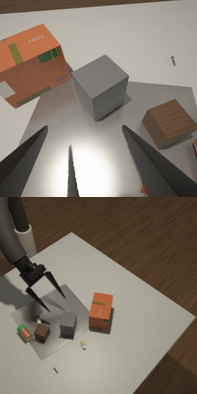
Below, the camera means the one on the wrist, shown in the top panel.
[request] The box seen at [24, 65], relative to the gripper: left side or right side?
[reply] Left.
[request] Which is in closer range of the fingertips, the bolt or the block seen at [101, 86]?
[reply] The block.
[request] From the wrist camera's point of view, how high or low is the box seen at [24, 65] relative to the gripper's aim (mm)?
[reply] Up by 65 mm.
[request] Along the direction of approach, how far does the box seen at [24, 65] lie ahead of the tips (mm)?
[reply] 72 mm.
